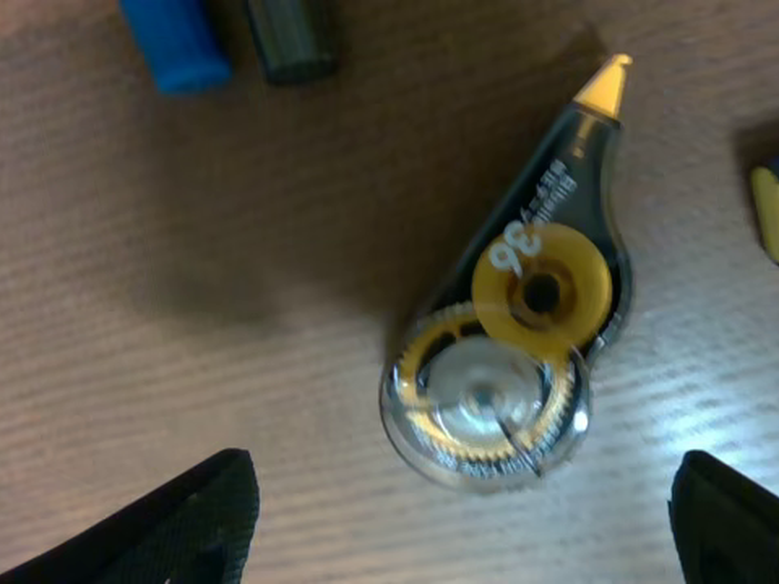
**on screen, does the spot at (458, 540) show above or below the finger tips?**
below

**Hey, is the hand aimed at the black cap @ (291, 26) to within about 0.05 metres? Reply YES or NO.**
NO

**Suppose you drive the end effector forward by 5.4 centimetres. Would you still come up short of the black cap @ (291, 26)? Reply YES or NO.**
NO

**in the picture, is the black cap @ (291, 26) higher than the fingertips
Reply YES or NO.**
YES

